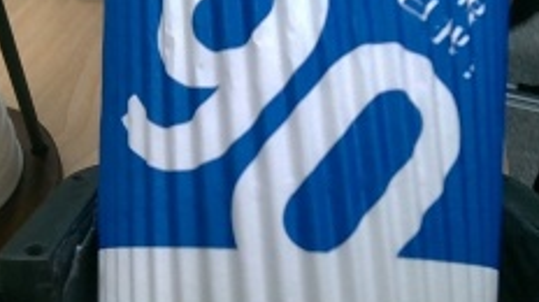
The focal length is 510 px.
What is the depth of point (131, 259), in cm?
6.5
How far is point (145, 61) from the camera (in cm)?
6.2
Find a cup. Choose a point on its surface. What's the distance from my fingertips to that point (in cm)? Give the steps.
Where the fingertips would meet: at (273, 200), depth ≈ 11.4 cm
Cup: at (307, 29), depth ≈ 5.7 cm
Ahead = object depth − fingertip depth = 5.7 − 11.4 = -5.7 cm
Right of the fingertips ≈ -0.1 cm
Down from the fingertips ≈ -2.3 cm
Total distance = √(ahead² + right² + down²) = √((-5.7)² + (-0.1)² + (-2.3)²) = 6.1 cm
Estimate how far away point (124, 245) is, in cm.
6.6
